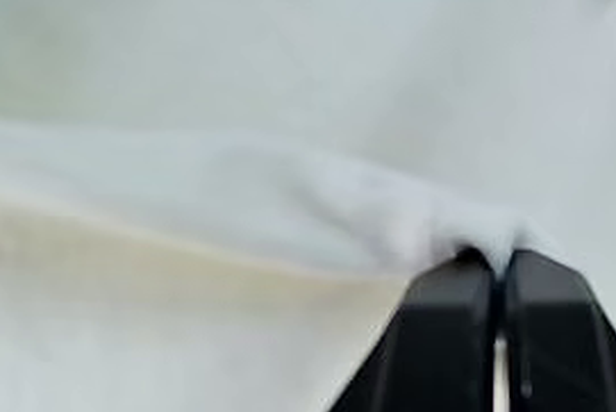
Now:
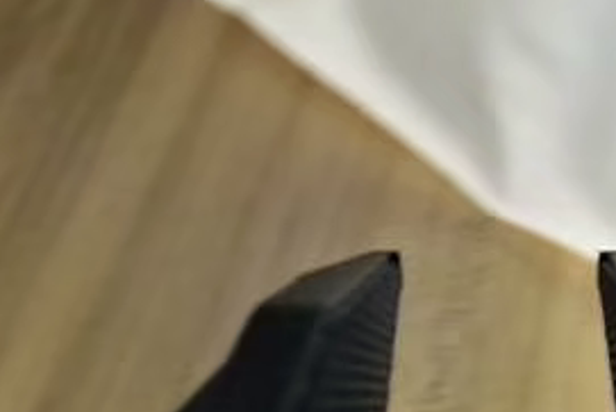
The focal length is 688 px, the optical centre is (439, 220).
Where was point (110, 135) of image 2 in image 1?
out of view
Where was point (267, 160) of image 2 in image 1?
out of view
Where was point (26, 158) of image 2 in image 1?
out of view
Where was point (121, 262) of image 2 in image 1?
out of view
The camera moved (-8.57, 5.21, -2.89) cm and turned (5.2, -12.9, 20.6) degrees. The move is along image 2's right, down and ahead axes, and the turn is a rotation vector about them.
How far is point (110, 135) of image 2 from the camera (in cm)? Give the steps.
In image 1: out of view, so can't triangulate
Depth ≈ 11.5 cm
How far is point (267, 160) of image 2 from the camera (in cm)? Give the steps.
In image 1: out of view, so can't triangulate
Depth ≈ 11.9 cm
